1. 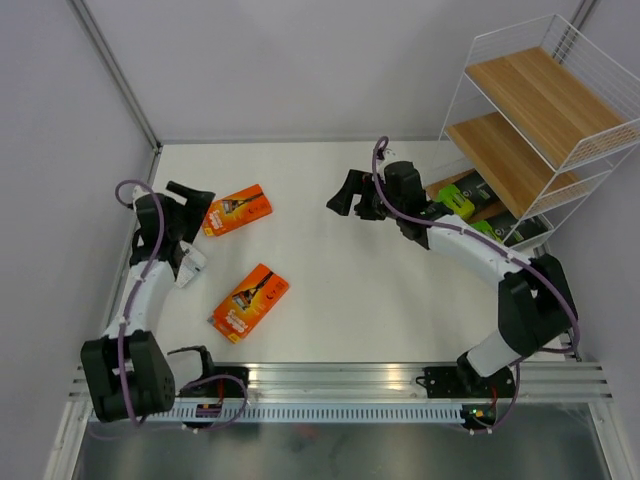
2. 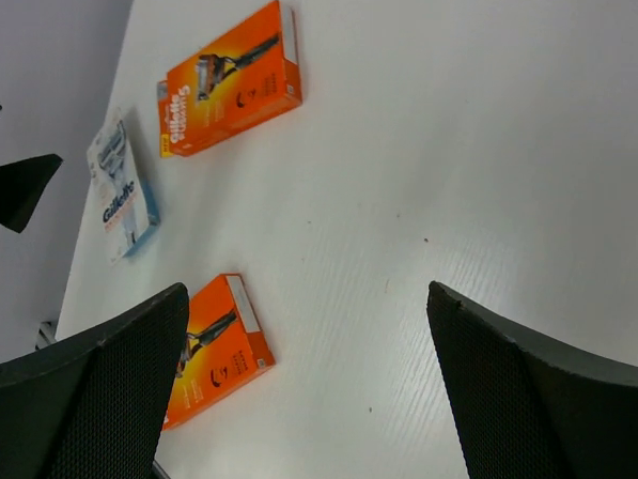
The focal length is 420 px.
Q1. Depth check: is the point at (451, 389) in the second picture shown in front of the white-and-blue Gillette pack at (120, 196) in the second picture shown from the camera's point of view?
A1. Yes

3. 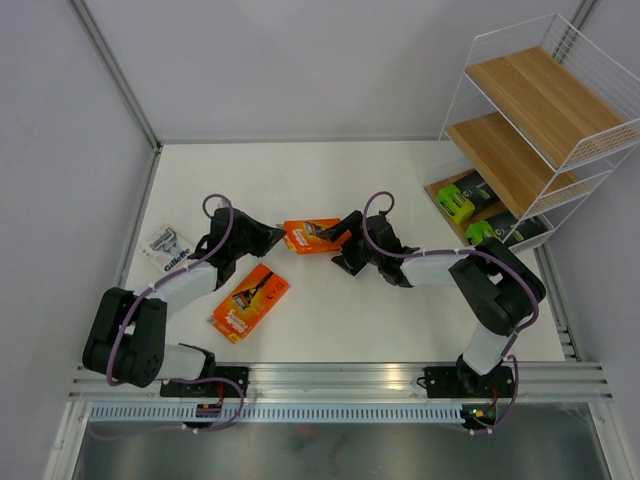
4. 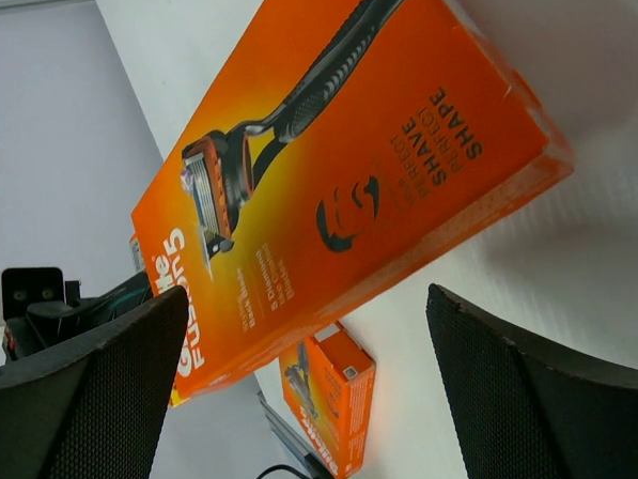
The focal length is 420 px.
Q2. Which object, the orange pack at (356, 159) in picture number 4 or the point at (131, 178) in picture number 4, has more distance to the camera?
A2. The point at (131, 178) in picture number 4

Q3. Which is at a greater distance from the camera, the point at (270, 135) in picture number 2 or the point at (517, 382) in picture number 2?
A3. The point at (270, 135) in picture number 2

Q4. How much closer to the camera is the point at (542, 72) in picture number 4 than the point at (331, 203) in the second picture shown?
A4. 250 mm

